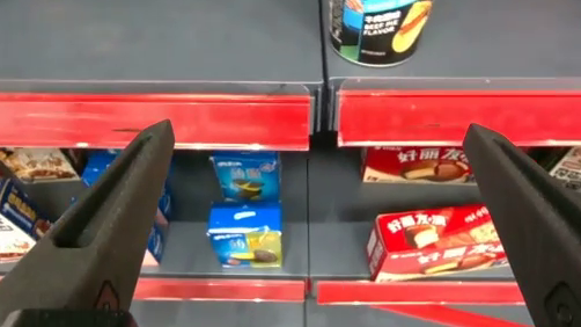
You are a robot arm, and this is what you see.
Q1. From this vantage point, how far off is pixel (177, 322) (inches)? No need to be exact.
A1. 33 inches

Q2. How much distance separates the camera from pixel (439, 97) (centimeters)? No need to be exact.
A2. 26 centimeters

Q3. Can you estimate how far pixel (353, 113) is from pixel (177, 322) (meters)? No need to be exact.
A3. 0.73 meters

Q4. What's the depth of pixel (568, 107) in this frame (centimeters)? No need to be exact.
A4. 26 centimeters

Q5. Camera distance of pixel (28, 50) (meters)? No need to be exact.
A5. 0.28 meters

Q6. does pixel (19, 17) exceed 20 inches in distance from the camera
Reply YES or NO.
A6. NO

